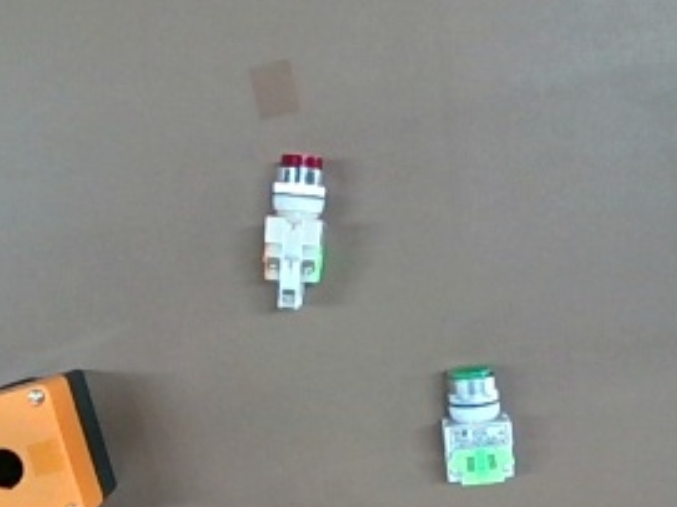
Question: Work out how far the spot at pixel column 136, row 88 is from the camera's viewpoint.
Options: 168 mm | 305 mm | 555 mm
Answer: 555 mm

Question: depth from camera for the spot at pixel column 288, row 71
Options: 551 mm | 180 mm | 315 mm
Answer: 551 mm

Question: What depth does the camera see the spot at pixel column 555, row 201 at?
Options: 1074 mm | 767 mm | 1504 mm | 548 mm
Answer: 548 mm

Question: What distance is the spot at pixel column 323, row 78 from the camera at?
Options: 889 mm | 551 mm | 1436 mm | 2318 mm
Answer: 551 mm

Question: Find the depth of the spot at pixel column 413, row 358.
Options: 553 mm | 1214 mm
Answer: 553 mm

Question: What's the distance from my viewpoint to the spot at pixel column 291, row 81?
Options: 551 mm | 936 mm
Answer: 551 mm

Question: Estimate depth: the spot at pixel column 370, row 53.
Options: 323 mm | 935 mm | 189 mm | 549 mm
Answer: 549 mm

